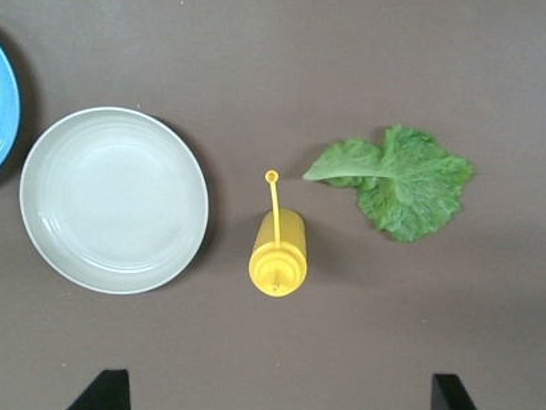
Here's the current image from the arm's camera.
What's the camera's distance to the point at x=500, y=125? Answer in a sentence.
The estimated depth of the point at x=500, y=125 from the camera is 521mm.
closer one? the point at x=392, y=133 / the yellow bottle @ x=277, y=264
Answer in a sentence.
From the camera's viewpoint, the closer of the point at x=392, y=133 and the yellow bottle @ x=277, y=264 is the yellow bottle @ x=277, y=264.
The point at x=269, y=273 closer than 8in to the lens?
No
